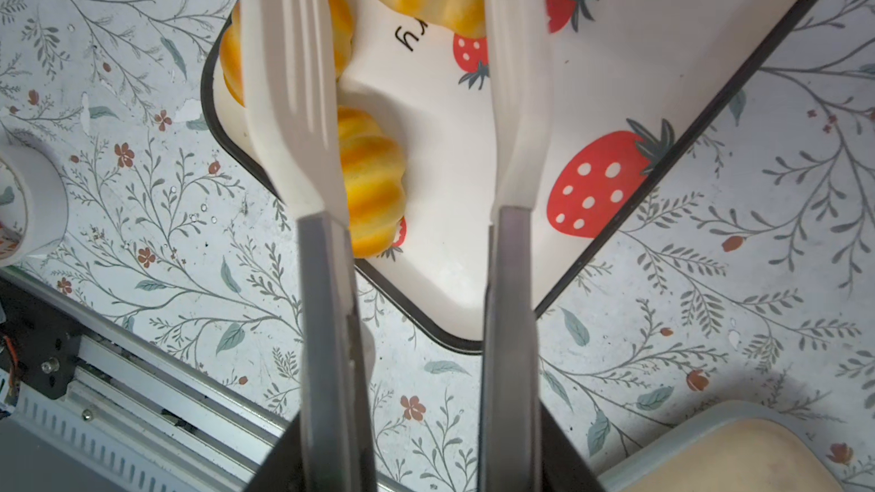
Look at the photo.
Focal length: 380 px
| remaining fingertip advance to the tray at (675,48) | 0.159 m |
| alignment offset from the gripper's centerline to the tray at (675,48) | Right 0.138 m, then up 0.061 m |
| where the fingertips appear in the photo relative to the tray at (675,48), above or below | Below |
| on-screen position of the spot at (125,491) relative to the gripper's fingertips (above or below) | Below |
